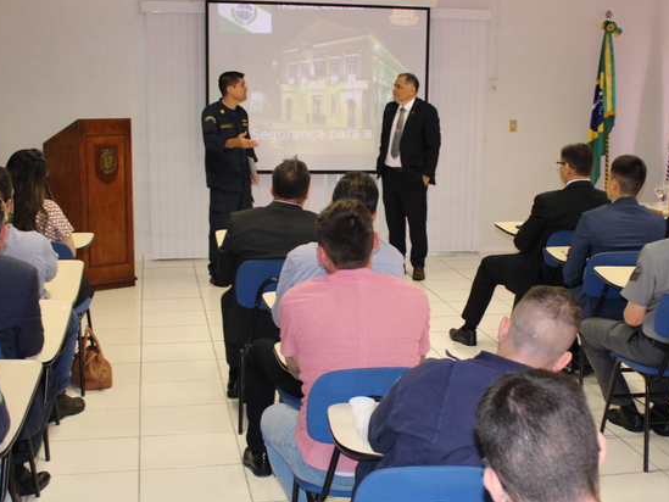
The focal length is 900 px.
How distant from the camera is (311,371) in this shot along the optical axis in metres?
3.07

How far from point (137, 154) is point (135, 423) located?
468 cm

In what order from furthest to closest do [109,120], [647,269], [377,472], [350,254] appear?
[109,120], [647,269], [350,254], [377,472]

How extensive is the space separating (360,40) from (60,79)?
2.82 m

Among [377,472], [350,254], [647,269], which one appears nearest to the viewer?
[377,472]

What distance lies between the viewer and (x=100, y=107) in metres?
8.86

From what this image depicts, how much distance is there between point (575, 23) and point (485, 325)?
428 cm

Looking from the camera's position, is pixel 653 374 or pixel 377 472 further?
pixel 653 374

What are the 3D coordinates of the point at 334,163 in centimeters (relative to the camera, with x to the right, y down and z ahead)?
(1, -87, 920)

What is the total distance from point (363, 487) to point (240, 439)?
2.52m

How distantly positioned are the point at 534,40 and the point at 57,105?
474cm

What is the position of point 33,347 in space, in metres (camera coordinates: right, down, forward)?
(-1.17, 0.38, 3.67)

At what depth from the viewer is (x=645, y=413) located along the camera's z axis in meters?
4.38

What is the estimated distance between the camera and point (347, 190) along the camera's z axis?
15.6ft

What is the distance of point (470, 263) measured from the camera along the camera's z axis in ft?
29.7

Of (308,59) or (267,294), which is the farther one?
(308,59)

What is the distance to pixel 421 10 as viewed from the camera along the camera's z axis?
9026 millimetres

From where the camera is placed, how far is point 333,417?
2.70 m

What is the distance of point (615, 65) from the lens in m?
9.58

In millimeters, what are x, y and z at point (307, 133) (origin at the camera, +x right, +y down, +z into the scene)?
(-252, -1155, 9093)

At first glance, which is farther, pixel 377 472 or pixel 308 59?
pixel 308 59

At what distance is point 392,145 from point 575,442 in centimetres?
716

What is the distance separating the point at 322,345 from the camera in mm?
3044
